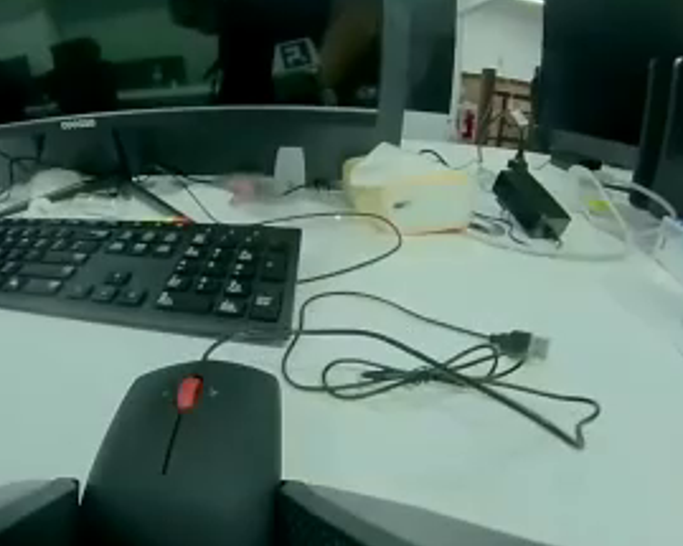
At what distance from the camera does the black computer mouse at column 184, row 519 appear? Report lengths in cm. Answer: 7.1 centimetres
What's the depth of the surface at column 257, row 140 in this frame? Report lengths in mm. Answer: 486 millimetres
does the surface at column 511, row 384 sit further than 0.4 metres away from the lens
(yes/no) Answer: no
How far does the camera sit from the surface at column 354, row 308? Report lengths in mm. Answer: 271 millimetres
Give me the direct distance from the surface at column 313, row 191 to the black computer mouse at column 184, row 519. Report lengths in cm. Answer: 45.7 centimetres
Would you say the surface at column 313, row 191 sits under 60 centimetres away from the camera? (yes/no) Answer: yes
